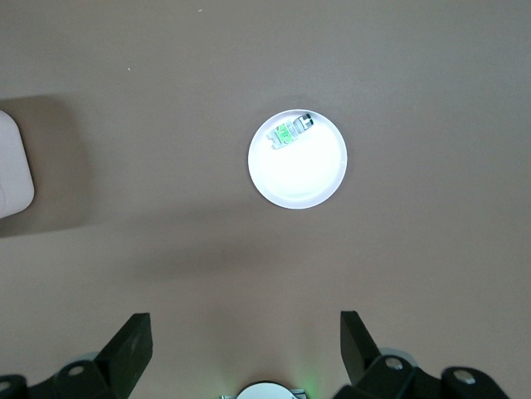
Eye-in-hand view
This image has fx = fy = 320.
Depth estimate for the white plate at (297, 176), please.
~61.9 cm.
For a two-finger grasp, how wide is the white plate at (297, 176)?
~18.5 cm.
